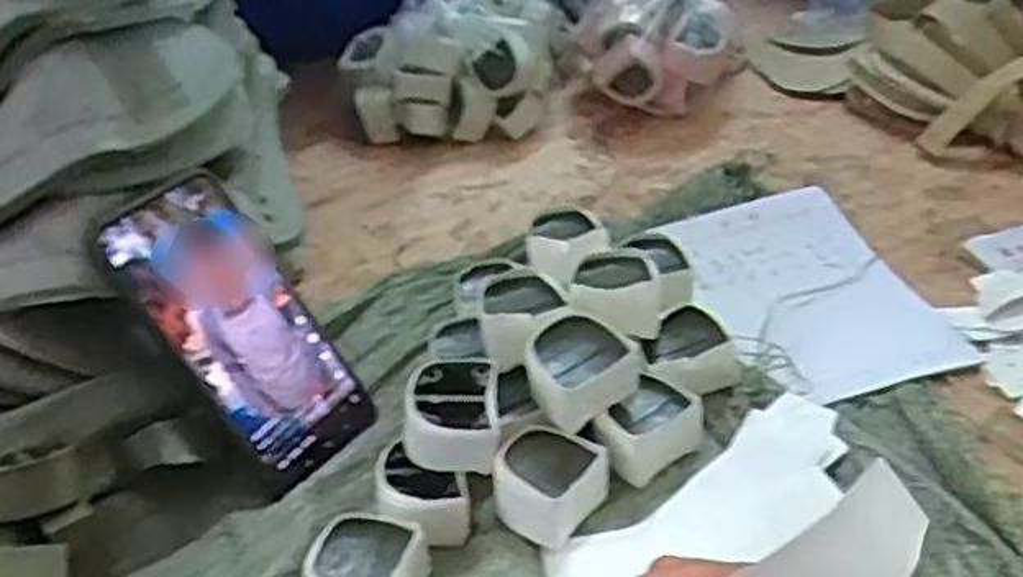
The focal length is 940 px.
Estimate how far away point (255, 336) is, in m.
0.469
